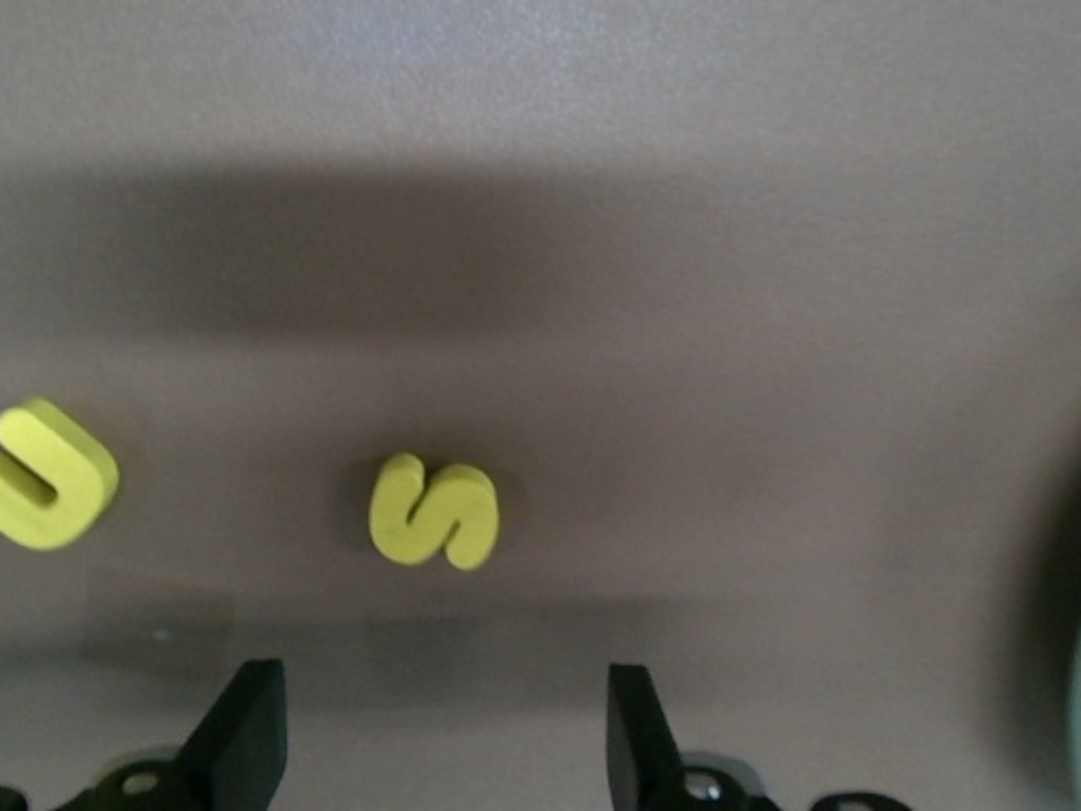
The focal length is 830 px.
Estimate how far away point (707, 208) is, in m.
0.15
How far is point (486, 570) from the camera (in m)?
0.17
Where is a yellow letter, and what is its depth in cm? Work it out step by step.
Pixel: (454, 516)
Edges: (370, 505), (498, 518)
Size in pixels = sqrt((498 - 370)^2 + (518 - 505)^2) = 129 px
True size ≈ 2.5 cm
Distance = focal length * true size / size in pixels = 830 * 2.5 / 129 = 16.1 cm
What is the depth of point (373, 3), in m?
0.14
